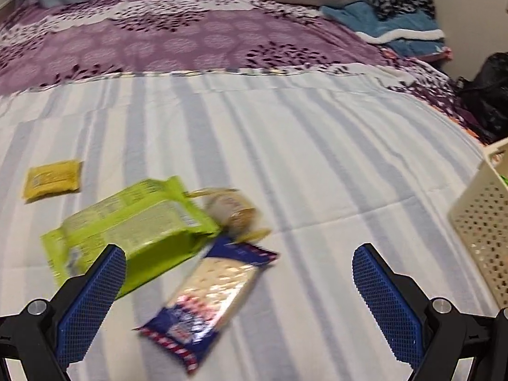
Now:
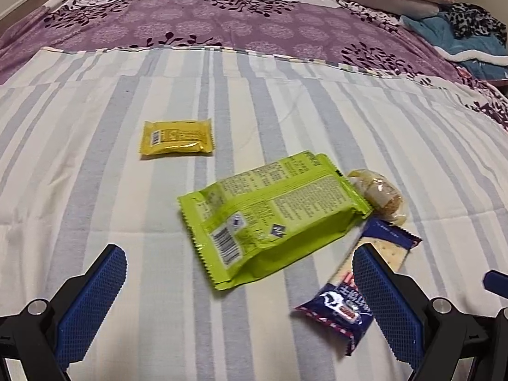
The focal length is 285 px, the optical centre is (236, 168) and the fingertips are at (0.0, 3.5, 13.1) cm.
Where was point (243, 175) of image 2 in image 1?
[84, 211]
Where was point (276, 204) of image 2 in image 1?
[107, 235]
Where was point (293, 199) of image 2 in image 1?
[123, 229]
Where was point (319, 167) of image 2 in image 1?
[154, 194]
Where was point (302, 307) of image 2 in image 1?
[144, 328]
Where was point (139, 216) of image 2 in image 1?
[22, 253]
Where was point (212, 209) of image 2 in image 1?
[65, 243]
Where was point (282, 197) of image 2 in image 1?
[114, 228]
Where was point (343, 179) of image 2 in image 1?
[187, 200]
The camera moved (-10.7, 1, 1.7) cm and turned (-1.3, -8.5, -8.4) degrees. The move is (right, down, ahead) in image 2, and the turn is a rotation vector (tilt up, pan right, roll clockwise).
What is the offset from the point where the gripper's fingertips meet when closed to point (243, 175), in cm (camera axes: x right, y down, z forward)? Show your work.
In image 1: (84, 211)
Lens distortion: too large to triangulate
Depth ≈ 22.1 cm
Right of the camera = (x - centre x) · depth / focal length = (243 - 236) · 22.1 / 285 = 0.5 cm
Down from the camera = (y - centre y) · depth / focal length = (175 - 168) · 22.1 / 285 = 0.5 cm
Offset = (right, down, depth) - fingertips = (0.5, 0.5, 22.1) - (0.0, 3.5, 13.1) = (0.5, -3.0, 9.0) cm
Between the fingers? no
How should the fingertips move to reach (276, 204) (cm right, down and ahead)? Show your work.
In image 1: (107, 235)
Lens distortion: too large to triangulate
Depth ≈ 20.5 cm
Right of the camera = (x - centre x) · depth / focal length = (276 - 236) · 20.5 / 285 = 2.9 cm
Down from the camera = (y - centre y) · depth / focal length = (204 - 168) · 20.5 / 285 = 2.6 cm
Offset = (right, down, depth) - fingertips = (2.9, 2.6, 20.5) - (0.0, 3.5, 13.1) = (2.9, -0.9, 7.4) cm
Between the fingers? no
